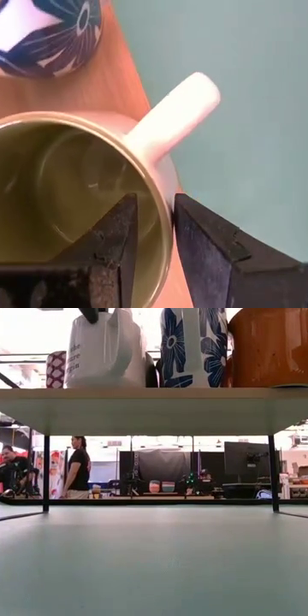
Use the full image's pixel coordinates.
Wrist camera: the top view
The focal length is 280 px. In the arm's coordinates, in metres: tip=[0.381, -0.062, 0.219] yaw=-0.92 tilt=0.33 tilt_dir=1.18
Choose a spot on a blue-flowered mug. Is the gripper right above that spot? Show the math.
Blue-flowered mug: pixel (26, 34)
Going straight down, the gripper lands at: (172, 160)
Offset right in the image ≈ -0.041 m
Offset up in the image ≈ 0.062 m
Image right, in the arm's axes = (cos(yaw), sin(yaw)) = (cos(-0.92), sin(-0.92)) = (0.606, -0.796)
Image up, in the arm's axes = (-sin(yaw), cos(yaw)) = (0.796, 0.606)
Move = offset right × image right + offset up × image up = -0.041 × (0.606, -0.796) + 0.062 × (0.796, 0.606) = (0.025, 0.070) m
Target = tip + move = (0.381, -0.062) + (0.025, 0.070) = (0.406, 0.008) m
Length of the move = √(0.025² + 0.070²) = 0.074 m
Lined up (within 0.02 m)? 0.074 ≥ 0.02, so no
